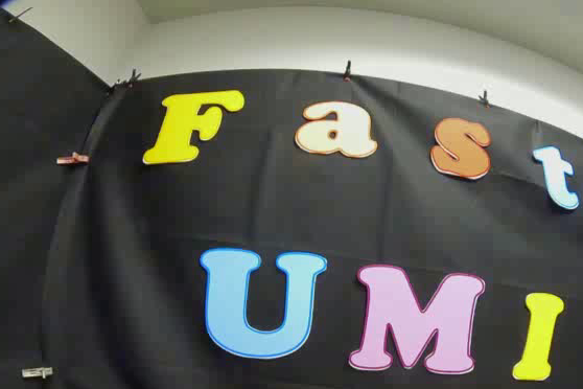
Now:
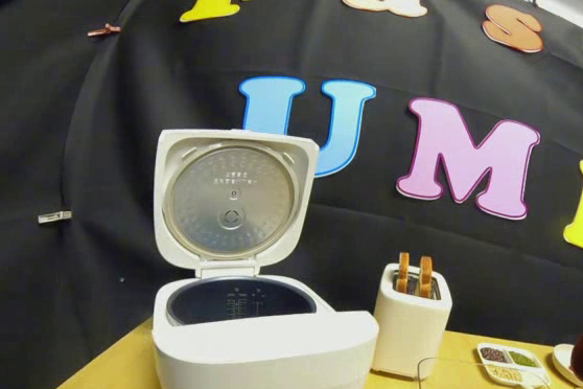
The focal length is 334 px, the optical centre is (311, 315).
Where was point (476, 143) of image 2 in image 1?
[423, 306]
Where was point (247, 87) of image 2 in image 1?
[207, 259]
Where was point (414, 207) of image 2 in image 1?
[367, 377]
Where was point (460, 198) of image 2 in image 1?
[409, 364]
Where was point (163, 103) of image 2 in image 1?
[130, 266]
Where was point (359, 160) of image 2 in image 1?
[313, 339]
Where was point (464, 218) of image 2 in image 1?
[414, 380]
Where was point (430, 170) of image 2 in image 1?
[380, 342]
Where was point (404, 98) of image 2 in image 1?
[354, 267]
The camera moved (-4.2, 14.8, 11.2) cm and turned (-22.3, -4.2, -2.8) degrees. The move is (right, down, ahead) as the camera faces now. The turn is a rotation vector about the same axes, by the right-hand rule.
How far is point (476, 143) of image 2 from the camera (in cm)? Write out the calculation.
In image 1: (423, 306)
Lens distortion: too large to triangulate
Depth by eye ≈ 63.7 cm
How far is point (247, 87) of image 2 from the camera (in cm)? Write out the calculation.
In image 1: (207, 259)
Lens distortion: too large to triangulate
Depth by eye ≈ 62.9 cm
